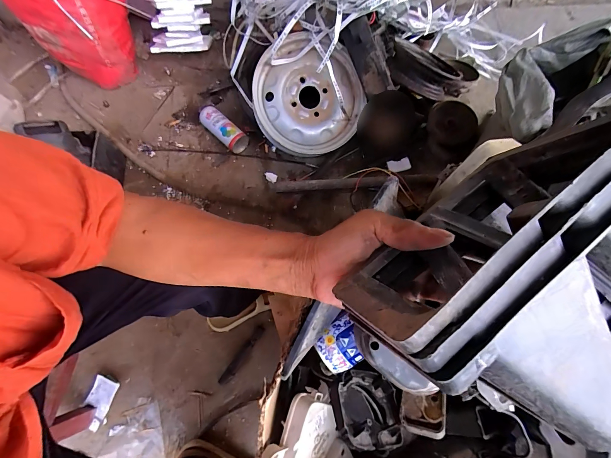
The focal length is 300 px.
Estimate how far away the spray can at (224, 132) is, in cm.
89.1
